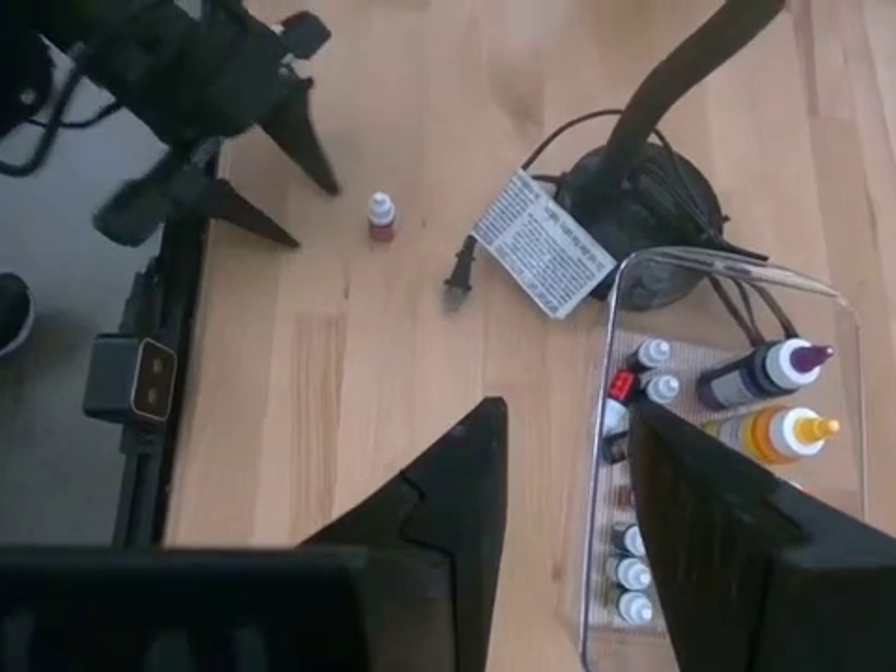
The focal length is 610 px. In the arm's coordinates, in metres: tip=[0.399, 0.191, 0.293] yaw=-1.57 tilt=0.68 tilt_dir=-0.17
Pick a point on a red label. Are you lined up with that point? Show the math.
Red label: at (622, 383)
Where the gripper would land, going straight down: (468, 506)
Gap right in the image ≈ 0.103 m
Gap up in the image ≈ 0.081 m
Image right, in the arm's axes = (cos(yaw), sin(yaw)) = (cos(-1.57), sin(-1.57)) = (0.001, -1.000)
Image up, in the arm's axes = (-sin(yaw), cos(yaw)) = (1.000, 0.001)
Move = gap right · image right + gap up · image up = 0.103 · (0.001, -1.000) + 0.081 · (1.000, 0.001) = (0.081, -0.103) m
Goal = tip + move = (0.399, 0.191) + (0.081, -0.103) = (0.480, 0.088) m
Distance to move = √(0.081² + (-0.103)²) = 0.131 m
Lined up (within 0.02 m)? 0.131 ≥ 0.02, so no
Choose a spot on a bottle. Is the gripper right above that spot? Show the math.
Bottle: at (781, 364)
Where the gripper would land, going straight down: (468, 506)
Gap right in the image ≈ 0.174 m
Gap up in the image ≈ 0.075 m
Image right, in the arm's axes = (cos(yaw), sin(yaw)) = (cos(-1.57), sin(-1.57)) = (0.001, -1.000)
Image up, in the arm's axes = (-sin(yaw), cos(yaw)) = (1.000, 0.001)
Move = gap right · image right + gap up · image up = 0.174 · (0.001, -1.000) + 0.075 · (1.000, 0.001) = (0.075, -0.174) m
Goal = tip + move = (0.399, 0.191) + (0.075, -0.174) = (0.474, 0.017) m
Distance to move = √(0.075² + (-0.174)²) = 0.189 m
Lined up (within 0.02 m)? 0.189 ≥ 0.02, so no
